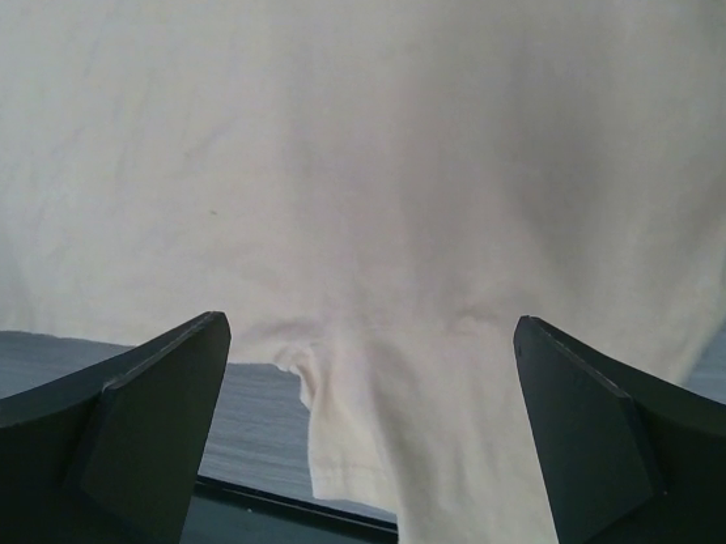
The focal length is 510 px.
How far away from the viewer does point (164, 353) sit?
10.8 cm

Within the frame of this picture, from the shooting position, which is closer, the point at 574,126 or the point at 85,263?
the point at 574,126

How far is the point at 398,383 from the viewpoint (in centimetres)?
28.3

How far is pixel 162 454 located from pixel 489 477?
211 mm

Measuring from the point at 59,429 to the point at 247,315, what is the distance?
25.0 cm

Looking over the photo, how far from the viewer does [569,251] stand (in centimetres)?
22.1

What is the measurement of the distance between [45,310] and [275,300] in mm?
243

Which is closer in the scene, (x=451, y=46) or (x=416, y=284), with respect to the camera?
(x=451, y=46)

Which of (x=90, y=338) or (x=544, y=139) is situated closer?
(x=544, y=139)

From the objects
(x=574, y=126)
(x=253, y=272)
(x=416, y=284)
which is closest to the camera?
(x=574, y=126)

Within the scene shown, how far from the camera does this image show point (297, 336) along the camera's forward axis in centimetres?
30.8

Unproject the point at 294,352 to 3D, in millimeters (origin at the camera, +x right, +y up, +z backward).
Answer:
(-41, -49, -312)

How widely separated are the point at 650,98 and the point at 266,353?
0.808ft

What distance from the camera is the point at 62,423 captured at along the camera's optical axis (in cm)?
7.4

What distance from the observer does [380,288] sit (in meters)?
0.271

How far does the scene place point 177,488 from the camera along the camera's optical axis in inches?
4.53

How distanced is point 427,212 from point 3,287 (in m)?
0.399

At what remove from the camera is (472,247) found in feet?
0.791

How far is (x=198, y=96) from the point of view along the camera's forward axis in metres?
0.292

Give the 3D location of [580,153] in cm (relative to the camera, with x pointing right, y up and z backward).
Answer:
(9.0, 4.9, -20.8)

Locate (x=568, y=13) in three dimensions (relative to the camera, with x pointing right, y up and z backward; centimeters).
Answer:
(8.0, 10.0, -19.3)

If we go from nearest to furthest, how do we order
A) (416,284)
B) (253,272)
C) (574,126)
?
(574,126), (416,284), (253,272)

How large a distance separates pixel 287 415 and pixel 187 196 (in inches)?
5.94
